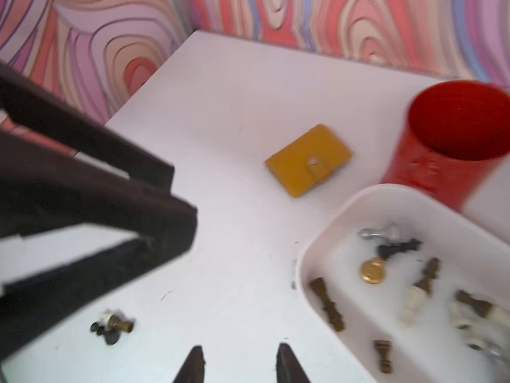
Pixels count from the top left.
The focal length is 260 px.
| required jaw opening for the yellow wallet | 10.8 cm |
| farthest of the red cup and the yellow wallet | the yellow wallet |
